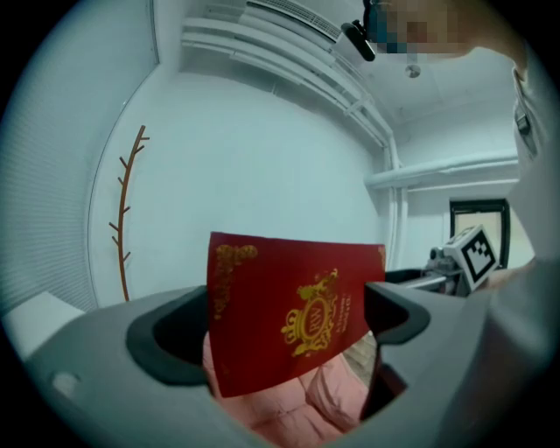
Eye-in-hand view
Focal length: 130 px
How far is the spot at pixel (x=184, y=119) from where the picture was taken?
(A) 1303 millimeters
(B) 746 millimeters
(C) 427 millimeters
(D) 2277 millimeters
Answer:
B
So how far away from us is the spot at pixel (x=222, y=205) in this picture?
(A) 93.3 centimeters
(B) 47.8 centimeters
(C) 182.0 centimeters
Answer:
A
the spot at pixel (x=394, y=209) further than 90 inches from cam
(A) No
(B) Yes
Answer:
A
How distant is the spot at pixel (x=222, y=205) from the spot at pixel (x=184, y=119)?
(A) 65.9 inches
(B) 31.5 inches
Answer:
B
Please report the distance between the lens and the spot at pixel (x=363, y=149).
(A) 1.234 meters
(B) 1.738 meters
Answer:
B
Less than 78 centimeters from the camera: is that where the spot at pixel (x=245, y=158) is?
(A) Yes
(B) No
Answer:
B
